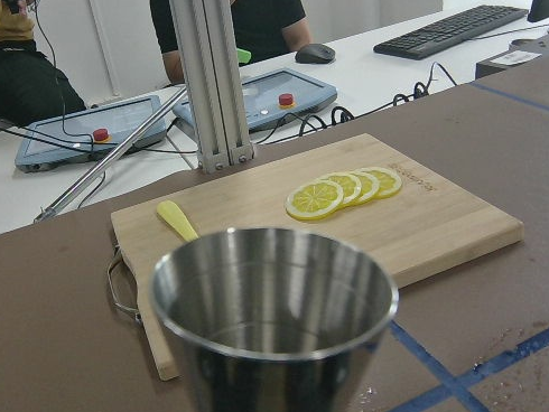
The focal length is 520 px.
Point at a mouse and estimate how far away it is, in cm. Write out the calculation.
Position in the image: (315, 53)
Edge pixels: (296, 53), (334, 53)
Size in the image = 334 - 296 = 38 px
Physical size: about 9.5 cm
Distance = focal length * physical size / size in the image = 520 * 9.5 / 38 = 130.0 cm
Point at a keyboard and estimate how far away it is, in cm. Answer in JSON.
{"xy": [447, 33], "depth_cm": 130.6}
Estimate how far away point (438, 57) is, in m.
1.211
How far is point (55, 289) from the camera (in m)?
0.497
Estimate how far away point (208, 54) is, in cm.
58.8
